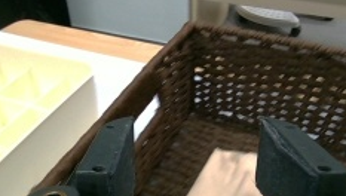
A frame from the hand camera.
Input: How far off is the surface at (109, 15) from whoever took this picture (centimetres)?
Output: Around 174.6 centimetres.
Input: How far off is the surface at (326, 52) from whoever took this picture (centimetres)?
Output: Around 29.5 centimetres.
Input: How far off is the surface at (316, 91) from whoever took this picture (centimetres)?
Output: Around 32.3 centimetres.
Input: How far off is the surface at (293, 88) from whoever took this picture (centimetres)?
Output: Around 33.1 centimetres.
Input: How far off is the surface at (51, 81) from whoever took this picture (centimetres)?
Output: Around 41.0 centimetres.
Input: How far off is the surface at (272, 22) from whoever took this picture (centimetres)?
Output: Around 183.4 centimetres.
